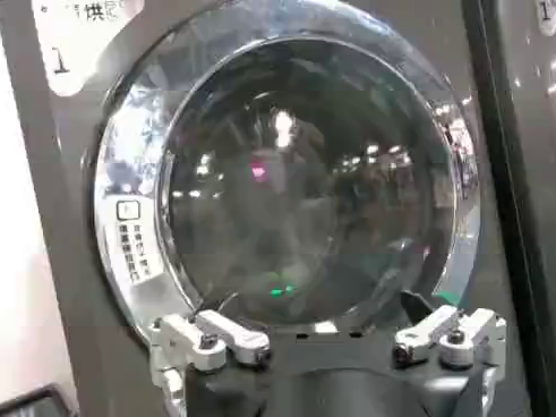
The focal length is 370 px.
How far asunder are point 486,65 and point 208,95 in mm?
492

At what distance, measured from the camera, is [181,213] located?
1.662 feet

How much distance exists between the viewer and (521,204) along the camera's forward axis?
25.33 inches

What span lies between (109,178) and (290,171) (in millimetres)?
246

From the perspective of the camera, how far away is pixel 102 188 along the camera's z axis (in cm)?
42.8

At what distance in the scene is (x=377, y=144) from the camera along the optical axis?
0.56 m

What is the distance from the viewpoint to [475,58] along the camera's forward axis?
0.63 meters

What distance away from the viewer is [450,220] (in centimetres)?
54.1

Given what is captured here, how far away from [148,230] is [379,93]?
0.37 metres

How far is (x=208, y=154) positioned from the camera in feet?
1.71

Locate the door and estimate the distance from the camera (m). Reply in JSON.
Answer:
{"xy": [284, 183], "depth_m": 0.558}

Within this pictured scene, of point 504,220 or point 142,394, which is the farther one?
point 504,220

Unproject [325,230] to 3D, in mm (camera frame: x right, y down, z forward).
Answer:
(75, 34, 577)

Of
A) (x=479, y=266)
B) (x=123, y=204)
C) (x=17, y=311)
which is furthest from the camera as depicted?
(x=17, y=311)

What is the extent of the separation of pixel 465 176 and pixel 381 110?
0.530 feet

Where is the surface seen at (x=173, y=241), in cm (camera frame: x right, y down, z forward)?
(-13.0, 4.2, 47.9)

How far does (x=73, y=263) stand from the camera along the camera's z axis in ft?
1.45

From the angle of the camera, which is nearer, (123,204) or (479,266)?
(123,204)

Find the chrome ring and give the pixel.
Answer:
[130,216]
